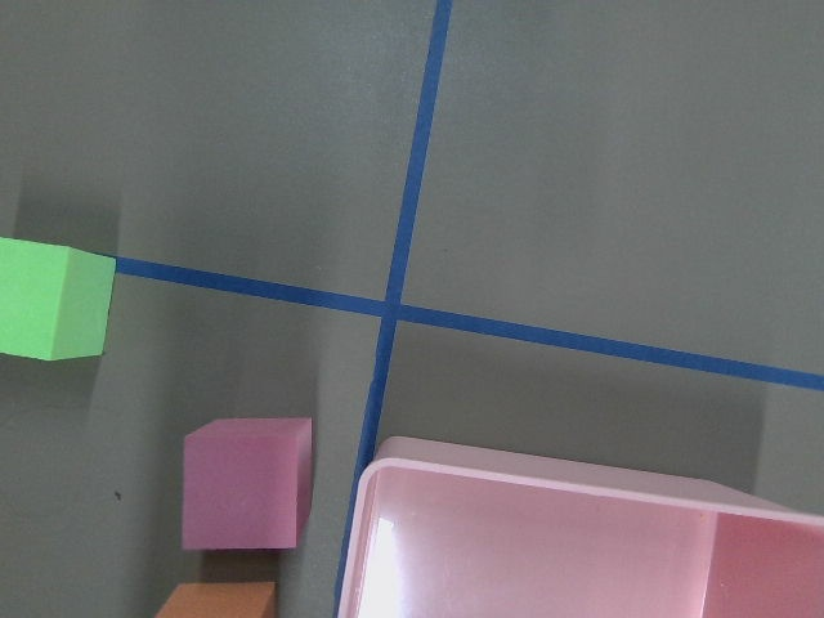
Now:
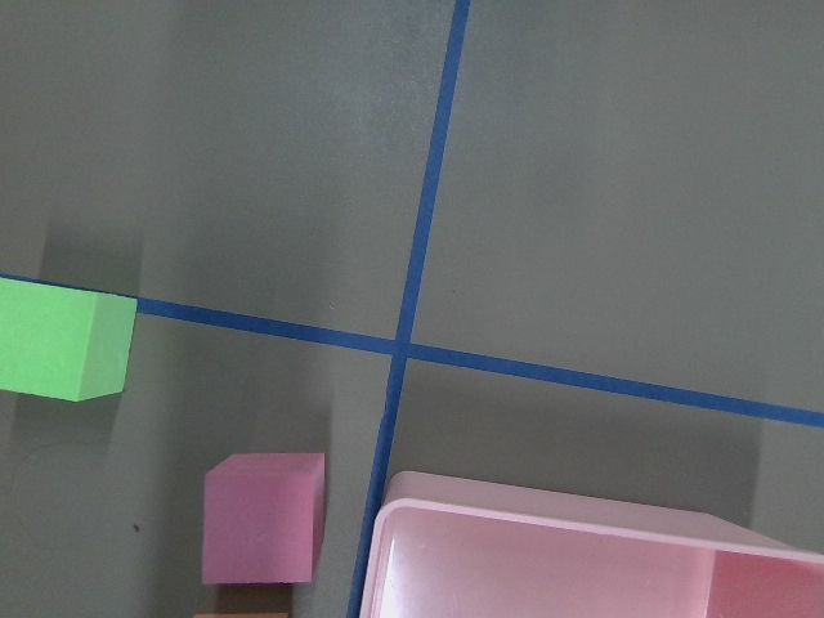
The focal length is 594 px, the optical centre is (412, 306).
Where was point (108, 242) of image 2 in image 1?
[84, 200]
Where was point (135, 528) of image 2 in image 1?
[117, 496]
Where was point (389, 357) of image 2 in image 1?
[378, 318]
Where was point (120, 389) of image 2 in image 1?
[99, 351]
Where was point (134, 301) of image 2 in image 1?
[112, 261]
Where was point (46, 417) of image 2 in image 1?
[23, 382]
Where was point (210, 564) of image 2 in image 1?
[190, 529]
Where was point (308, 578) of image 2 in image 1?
[292, 545]
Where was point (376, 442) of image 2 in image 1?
[365, 407]
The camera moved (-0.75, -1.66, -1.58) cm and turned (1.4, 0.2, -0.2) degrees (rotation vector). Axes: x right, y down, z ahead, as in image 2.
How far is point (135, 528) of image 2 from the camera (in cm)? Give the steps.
Match in image 1: (117, 496)
Lens distortion: small
With the camera's turn undone = (117, 496) rotated by (-1.4, -0.2, 0.2) degrees = (111, 511)
Shift in x = 111 - 135 = -24 px
Pixels from centre = 111 - 412 = -301 px
Depth = (focal length * move right - pixels from centre * move ahead) / shift = (594 * (-0.75) - (-301) * (-1.58)) / (-24) = (-445.5 - 475.58) / (-24) = -921.08 / (-24) = 38.4 cm
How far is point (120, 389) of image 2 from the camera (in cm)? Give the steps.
Match in image 1: (99, 351)
Lens distortion: small
With the camera's turn undone = (99, 351) rotated by (-1.4, -0.2, 0.2) degrees = (95, 365)
Shift in x = 95 - 120 = -25 px
Pixels from centre = 95 - 412 = -317 px
Depth = (focal length * move right - pixels from centre * move ahead) / shift = (594 * (-0.75) - (-317) * (-1.58)) / (-25) = (-445.5 - 500.86) / (-25) = -946.36 / (-25) = 37.9 cm
